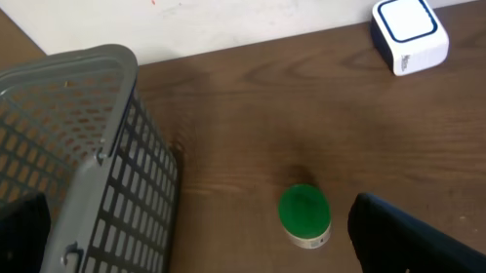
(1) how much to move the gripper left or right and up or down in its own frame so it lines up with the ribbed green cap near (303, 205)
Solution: right by 14.0 cm, down by 23.6 cm
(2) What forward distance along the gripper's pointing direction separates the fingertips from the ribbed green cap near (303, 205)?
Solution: approximately 24.0 cm
